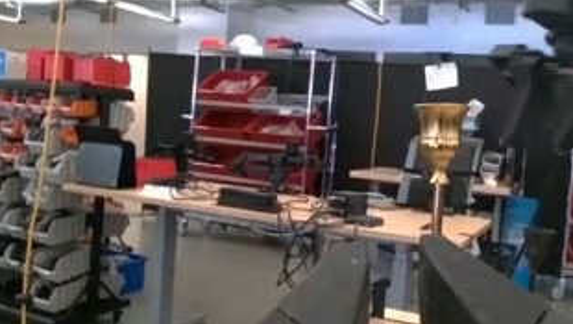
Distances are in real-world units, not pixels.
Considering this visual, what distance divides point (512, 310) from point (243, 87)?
5.248m

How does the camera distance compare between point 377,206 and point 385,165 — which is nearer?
point 377,206

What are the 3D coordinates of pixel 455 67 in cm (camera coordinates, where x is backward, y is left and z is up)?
(-485.2, -140.8, 78.2)

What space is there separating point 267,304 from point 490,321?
3.604 m

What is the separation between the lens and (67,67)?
2875 millimetres

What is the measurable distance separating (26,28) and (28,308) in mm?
3221

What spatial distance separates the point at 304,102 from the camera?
510.4 centimetres

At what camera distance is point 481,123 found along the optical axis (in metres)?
4.633

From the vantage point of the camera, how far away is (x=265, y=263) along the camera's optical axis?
4434 mm

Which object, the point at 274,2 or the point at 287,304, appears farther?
the point at 274,2

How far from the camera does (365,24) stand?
518.7cm

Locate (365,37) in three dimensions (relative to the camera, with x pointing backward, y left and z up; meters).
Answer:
(-5.177, -0.694, 1.080)

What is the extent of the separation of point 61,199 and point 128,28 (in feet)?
9.935

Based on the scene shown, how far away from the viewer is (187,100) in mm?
5441

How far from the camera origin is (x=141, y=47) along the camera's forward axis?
5.582 meters

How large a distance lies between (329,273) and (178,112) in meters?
5.469

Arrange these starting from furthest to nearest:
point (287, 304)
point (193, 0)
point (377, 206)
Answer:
point (193, 0) → point (377, 206) → point (287, 304)

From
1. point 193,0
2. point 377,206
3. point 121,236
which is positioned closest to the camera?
point 377,206

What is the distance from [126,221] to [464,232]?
1.987 m

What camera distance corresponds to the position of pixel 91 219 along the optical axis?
3.088m

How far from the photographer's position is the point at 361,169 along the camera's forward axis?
504.2 cm

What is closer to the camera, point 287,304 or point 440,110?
point 287,304

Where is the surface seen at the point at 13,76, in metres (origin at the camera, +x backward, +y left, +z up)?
(-3.086, 1.340, 0.422)
